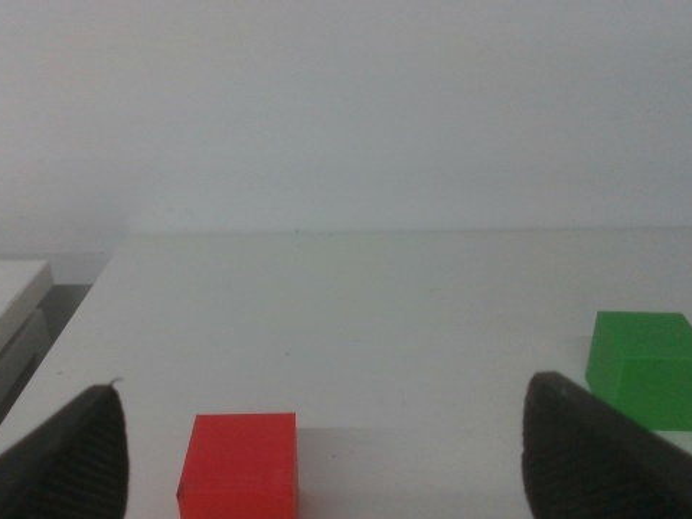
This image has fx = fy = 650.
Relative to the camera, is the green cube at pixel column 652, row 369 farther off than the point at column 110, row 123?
no
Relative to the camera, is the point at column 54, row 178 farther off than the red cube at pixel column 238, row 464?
yes
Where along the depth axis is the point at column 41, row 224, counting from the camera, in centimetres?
Somewhere near 63.4 cm.
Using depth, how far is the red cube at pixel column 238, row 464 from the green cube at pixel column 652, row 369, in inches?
Estimated: 9.5 in.
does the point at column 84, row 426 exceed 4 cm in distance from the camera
yes
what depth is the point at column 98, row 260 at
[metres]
The depth is 0.654 m.
